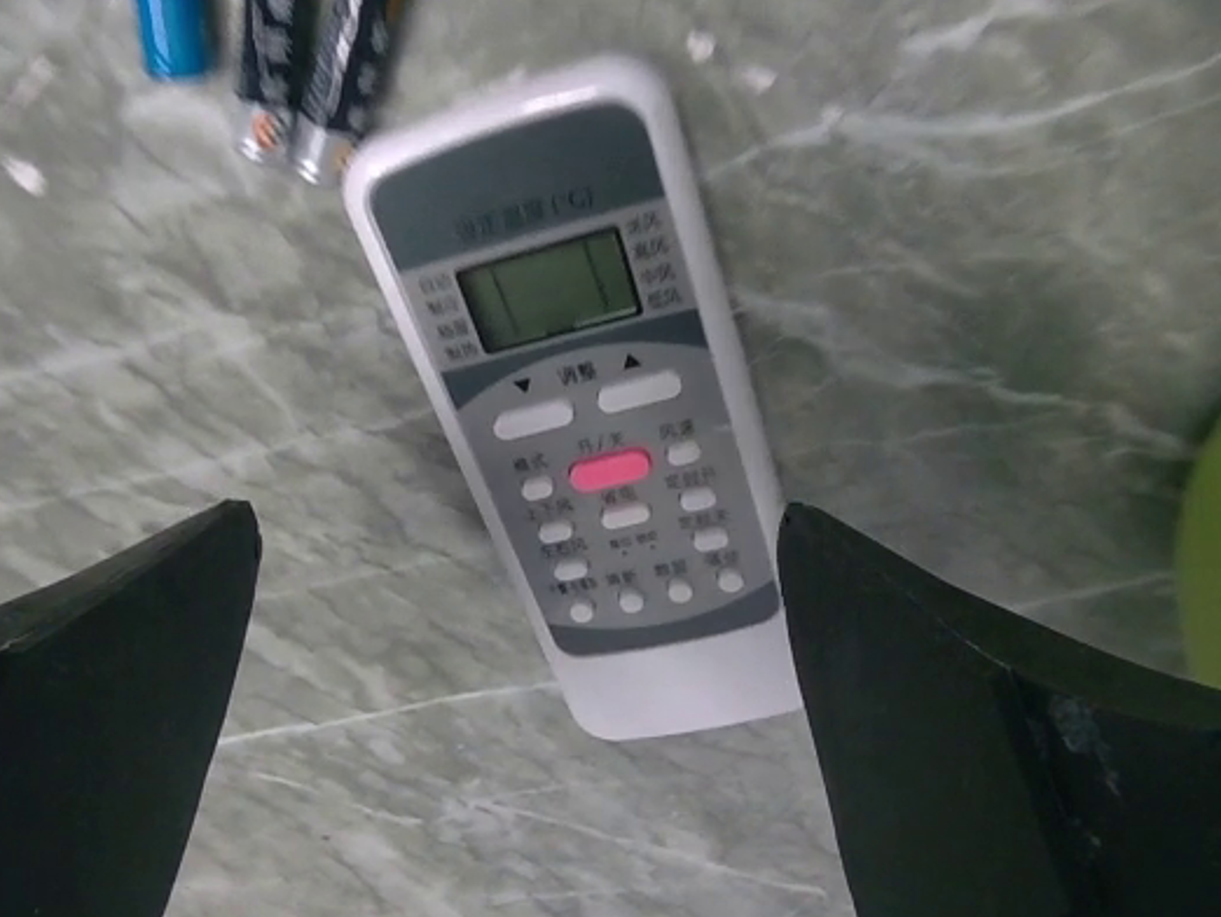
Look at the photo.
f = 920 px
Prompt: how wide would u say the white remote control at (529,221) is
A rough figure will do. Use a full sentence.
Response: The white remote control at (529,221) measures 5 centimeters across.

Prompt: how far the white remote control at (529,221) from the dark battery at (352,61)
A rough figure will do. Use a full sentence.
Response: The distance of the white remote control at (529,221) from the dark battery at (352,61) is about 4 centimeters.

